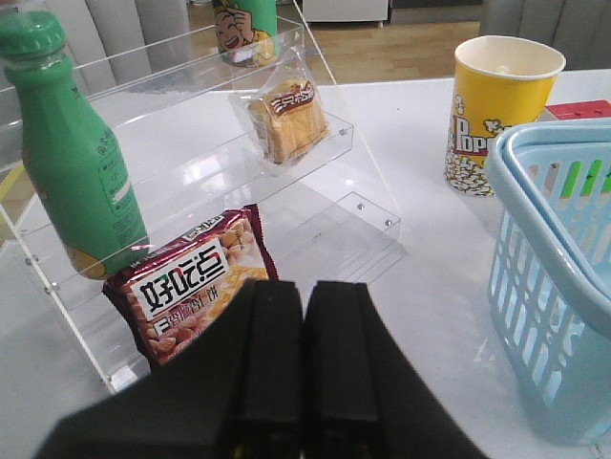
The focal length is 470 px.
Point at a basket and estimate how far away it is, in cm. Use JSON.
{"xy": [548, 169], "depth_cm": 42.0}
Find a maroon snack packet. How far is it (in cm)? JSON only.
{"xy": [170, 294], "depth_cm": 37.8}
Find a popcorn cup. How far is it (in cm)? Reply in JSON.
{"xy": [506, 76], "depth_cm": 50.3}
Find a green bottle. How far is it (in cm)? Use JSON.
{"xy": [73, 158], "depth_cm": 32.4}
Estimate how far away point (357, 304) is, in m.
0.10
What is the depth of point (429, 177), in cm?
66.4
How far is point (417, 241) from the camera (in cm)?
56.6
